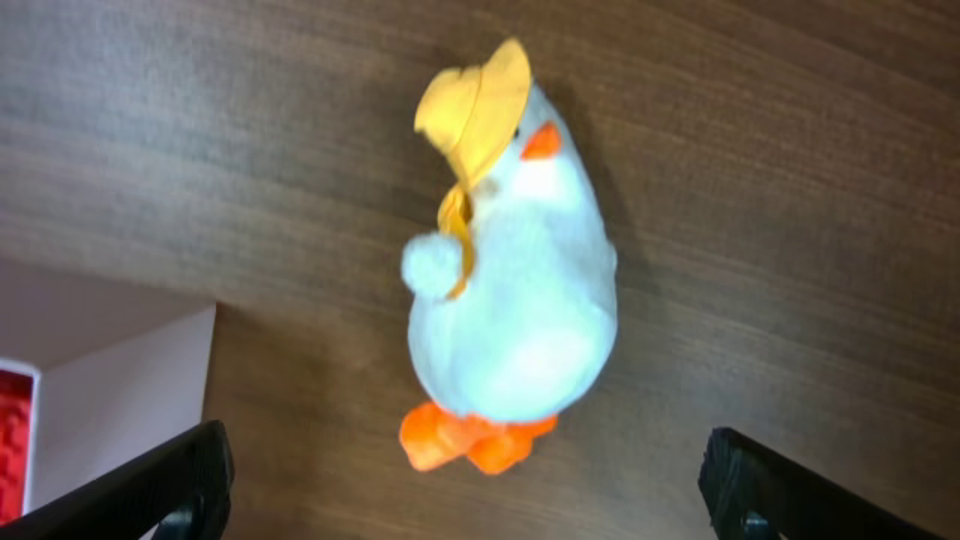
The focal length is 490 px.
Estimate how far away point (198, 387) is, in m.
0.22
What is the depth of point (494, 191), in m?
0.17
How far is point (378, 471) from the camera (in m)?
0.23
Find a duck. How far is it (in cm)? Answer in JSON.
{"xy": [507, 272], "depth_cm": 15.7}
